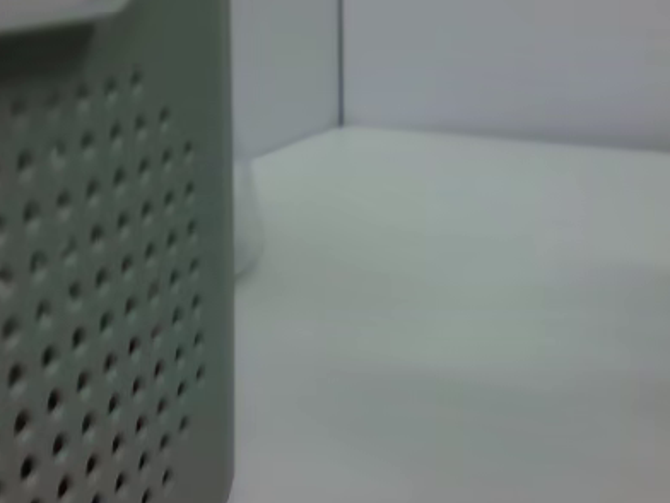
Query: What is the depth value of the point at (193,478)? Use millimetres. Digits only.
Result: 280
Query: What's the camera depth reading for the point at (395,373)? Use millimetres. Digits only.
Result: 414
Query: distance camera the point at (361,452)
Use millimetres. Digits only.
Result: 354
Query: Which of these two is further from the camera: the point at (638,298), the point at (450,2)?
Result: point at (450,2)
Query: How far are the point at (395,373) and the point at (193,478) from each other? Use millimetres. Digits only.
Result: 148
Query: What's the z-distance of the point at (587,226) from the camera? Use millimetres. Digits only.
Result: 600
